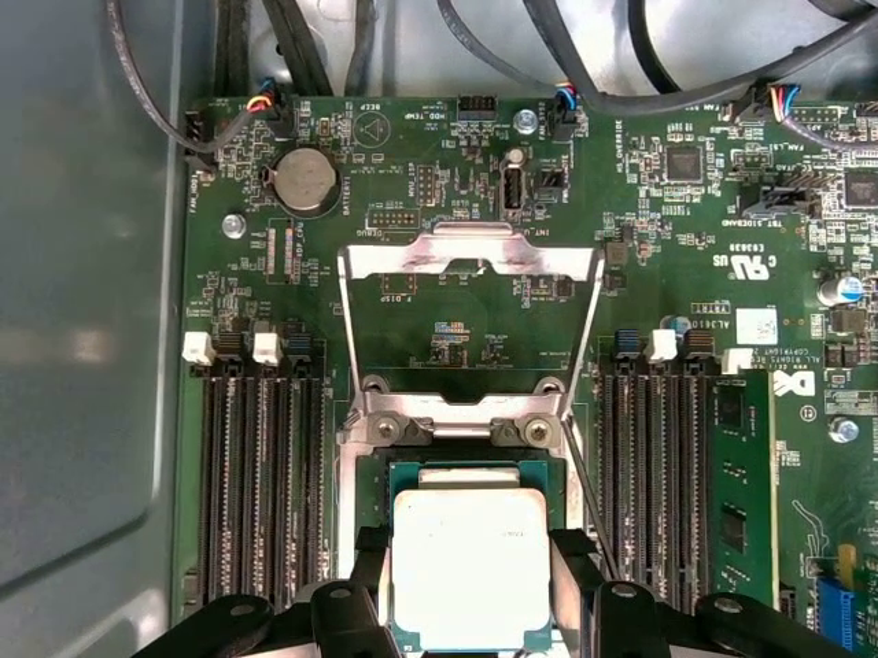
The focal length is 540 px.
To grasp the chip near (681, 158), the gripper must open about 0.012 m.
